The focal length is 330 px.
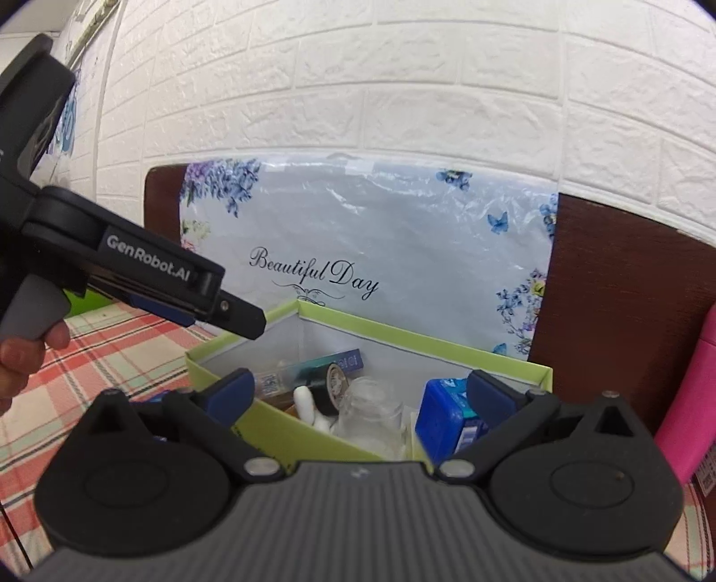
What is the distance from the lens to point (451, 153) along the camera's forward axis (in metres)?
0.287

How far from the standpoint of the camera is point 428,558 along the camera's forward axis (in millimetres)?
35

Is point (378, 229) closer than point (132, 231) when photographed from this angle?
No

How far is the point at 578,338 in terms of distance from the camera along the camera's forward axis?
247 millimetres

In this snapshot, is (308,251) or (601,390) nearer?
(601,390)

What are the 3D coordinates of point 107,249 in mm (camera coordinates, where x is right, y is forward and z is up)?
(-83, 87, 13)

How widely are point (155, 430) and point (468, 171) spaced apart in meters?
0.295

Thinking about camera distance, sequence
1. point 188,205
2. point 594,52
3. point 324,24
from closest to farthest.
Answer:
1. point 594,52
2. point 324,24
3. point 188,205

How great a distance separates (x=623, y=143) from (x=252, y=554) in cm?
34.9

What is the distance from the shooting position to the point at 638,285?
0.212 metres

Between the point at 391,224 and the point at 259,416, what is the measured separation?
20.1 centimetres

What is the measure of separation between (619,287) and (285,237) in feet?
1.127

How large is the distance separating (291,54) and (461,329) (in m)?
0.376

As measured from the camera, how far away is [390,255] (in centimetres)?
31.3

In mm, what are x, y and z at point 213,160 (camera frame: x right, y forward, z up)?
(-209, 421, 187)

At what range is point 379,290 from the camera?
0.327 metres

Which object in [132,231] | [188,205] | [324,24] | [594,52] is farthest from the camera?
[188,205]

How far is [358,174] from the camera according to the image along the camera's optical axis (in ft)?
1.016

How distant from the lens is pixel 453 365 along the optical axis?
0.298 metres

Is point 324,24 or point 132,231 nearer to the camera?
point 132,231

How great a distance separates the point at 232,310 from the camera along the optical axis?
161 millimetres

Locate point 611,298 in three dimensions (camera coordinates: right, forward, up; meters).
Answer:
(0.217, 0.227, -0.008)

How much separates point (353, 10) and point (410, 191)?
0.780 feet
